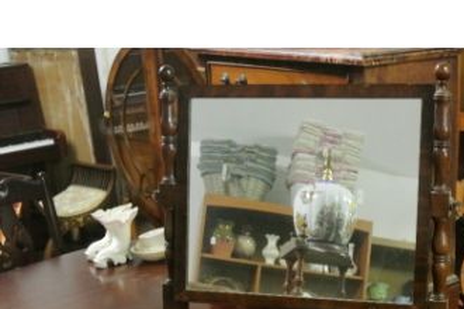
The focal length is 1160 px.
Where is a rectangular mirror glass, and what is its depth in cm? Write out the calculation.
Position in the image: (308, 193)
Edges: (187, 193), (426, 193)
Size in the image = 426 - 187 = 239 px
True size ≈ 37.1 cm
Depth = focal length · true size / size in the image = 1160 · 37.1 / 239 = 180.1 cm
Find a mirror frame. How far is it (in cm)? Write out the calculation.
Position in the image: (425, 218)
Edges: (158, 193), (453, 212)
Size in the image = √((453 - 158)² + (212 - 193)²) = 296 px
True size ≈ 45.3 cm
Depth = focal length · true size / size in the image = 1160 · 45.3 / 296 = 177.5 cm
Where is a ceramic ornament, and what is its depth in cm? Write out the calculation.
Position in the image: (113, 236)
Edges: (101, 267), (127, 204)
Size in the image = √((127 - 101)² + (267 - 204)²) = 68 px
True size ≈ 15.5 cm
Depth = focal length · true size / size in the image = 1160 · 15.5 / 68 = 264.4 cm
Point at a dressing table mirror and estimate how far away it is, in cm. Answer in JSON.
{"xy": [298, 257], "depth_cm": 181.7}
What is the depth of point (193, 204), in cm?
185.2
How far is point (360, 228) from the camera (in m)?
1.789
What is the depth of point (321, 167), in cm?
178.4
